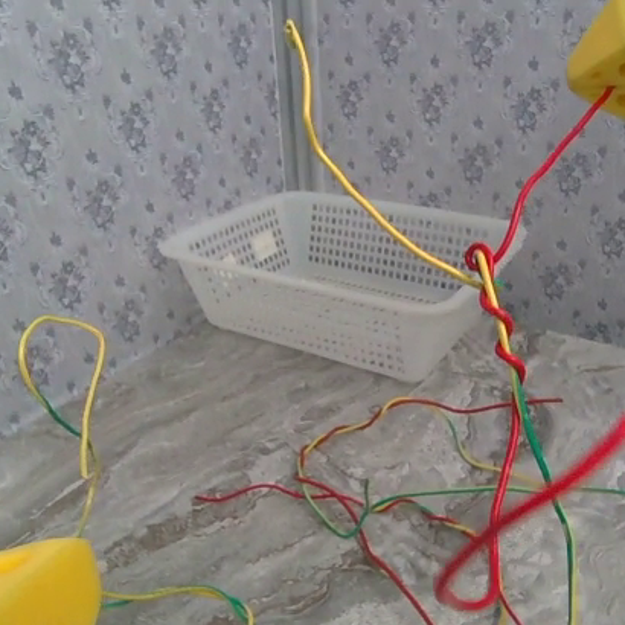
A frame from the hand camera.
**How far does the arm still need to advance before the fingertips are even with the white perforated plastic basket located at [372, 298]? Report lengths in m. No need to be exact.**
0.43 m

**How much do the fingers need to go left or right to get in line with the white perforated plastic basket located at [372, 298]? Report lengths in m. No need to be exact.**
right by 0.01 m

